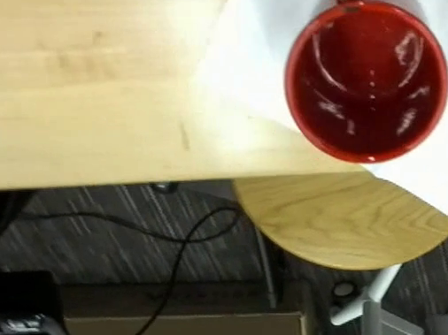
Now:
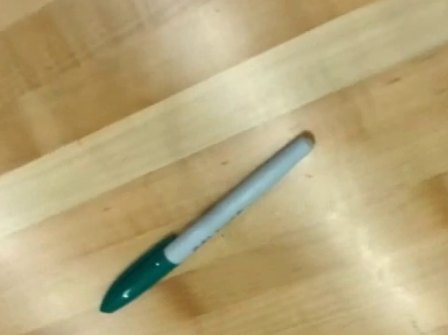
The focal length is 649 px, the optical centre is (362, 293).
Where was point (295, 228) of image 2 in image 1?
out of view
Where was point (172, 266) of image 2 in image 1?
out of view
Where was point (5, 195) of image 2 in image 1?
out of view
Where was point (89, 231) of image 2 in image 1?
out of view
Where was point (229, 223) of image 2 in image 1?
out of view
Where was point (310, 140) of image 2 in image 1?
out of view
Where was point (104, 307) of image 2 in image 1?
out of view
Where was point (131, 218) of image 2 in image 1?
out of view
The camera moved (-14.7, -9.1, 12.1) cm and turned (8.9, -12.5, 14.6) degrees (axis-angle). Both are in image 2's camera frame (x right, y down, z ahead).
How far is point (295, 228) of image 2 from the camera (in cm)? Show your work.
In image 1: out of view, so can't triangulate
Estimated depth ≈ 30.4 cm
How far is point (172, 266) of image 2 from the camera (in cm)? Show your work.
In image 1: out of view, so can't triangulate
Estimated depth ≈ 30.9 cm
